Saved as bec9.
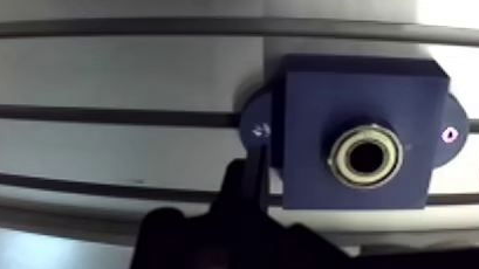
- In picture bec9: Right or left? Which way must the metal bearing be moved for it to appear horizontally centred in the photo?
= left
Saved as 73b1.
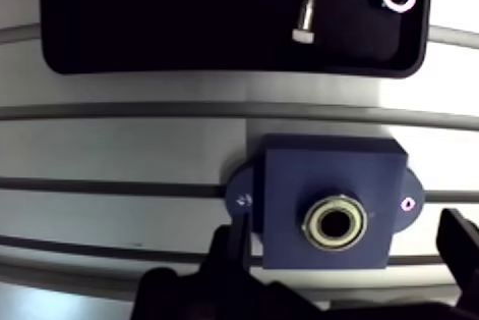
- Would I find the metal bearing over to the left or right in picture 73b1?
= right
